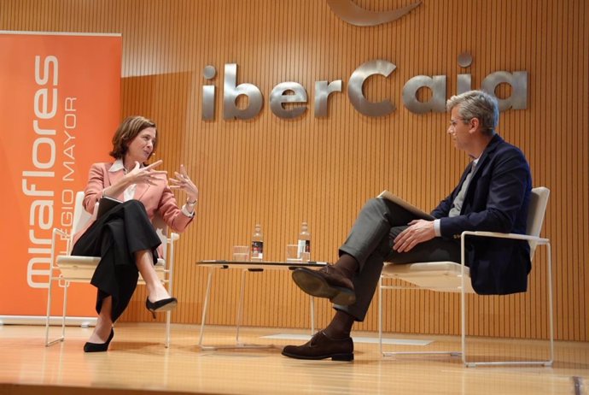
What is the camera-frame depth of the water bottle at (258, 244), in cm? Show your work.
Opposite edges: (258, 223), (257, 260)
True size across the line of sight ≈ 21.8 cm
Size in pixels = √((258 − 257)² + (260 − 223)²) = 37 px
Focal length ≈ 700 px
Distance from the camera = focal length × true size / size in pixels = 700 × 21.8 / 37 = 412.4 cm
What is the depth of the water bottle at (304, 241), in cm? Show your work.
Opposite edges: (304, 221), (303, 262)
True size across the line of sight ≈ 24.3 cm
Size in pixels = √((304 − 303)² + (262 − 221)²) = 41 px
Distance from the camera = focal length × true size / size in pixels = 700 × 24.3 / 41 = 414.9 cm
